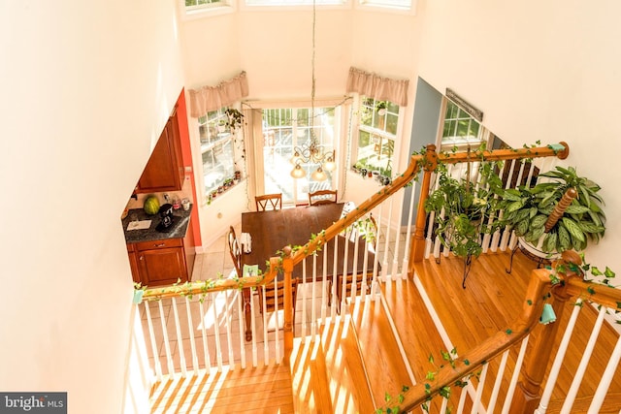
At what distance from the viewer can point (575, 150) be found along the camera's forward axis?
350 cm

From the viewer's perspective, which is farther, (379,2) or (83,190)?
(379,2)

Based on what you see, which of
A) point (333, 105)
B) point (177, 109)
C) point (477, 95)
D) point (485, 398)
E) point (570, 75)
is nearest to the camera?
point (485, 398)

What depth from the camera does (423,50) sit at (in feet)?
21.1

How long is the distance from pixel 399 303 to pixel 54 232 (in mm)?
2583

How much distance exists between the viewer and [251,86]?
7289 millimetres

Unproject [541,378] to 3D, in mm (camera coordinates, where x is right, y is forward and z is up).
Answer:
(1138, 2389, -845)

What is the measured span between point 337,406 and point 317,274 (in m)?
2.13

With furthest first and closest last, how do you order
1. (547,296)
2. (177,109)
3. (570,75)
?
(177,109) → (570,75) → (547,296)

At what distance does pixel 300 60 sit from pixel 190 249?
3.22 meters

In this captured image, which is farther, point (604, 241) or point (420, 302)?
point (420, 302)

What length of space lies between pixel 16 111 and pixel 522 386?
2593mm

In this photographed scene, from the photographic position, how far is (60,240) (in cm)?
217

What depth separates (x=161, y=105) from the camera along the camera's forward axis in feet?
15.1

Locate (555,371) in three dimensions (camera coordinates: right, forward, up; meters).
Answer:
(1.06, 2.11, -0.72)

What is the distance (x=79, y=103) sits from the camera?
241cm

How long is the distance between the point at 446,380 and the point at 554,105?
97.5 inches

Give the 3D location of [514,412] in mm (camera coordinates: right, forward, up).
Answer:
(1060, 2520, -1067)

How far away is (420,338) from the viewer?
3523 mm

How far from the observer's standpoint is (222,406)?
12.0 feet

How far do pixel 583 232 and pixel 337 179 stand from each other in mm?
5522

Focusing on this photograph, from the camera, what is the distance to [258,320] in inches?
240

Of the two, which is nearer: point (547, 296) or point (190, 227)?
point (547, 296)
